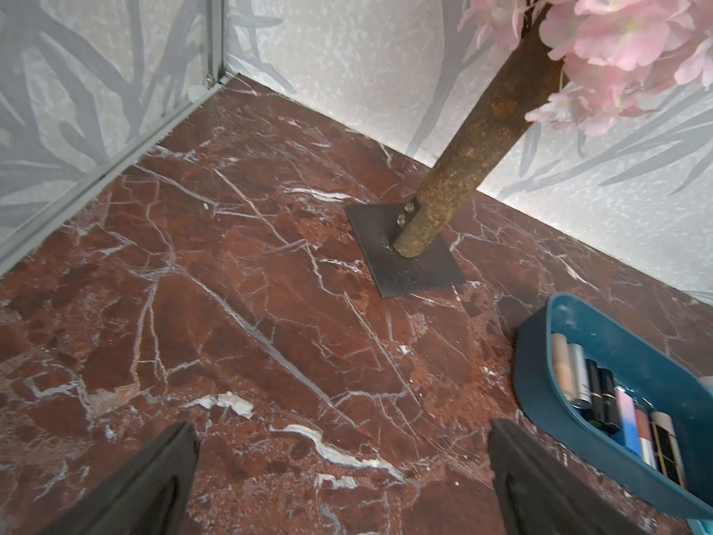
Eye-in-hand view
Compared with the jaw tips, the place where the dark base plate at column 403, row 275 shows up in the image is higher.
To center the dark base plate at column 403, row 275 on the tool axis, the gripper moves 8 cm to the right and 10 cm down.
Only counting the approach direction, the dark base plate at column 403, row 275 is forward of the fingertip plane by 28 cm.
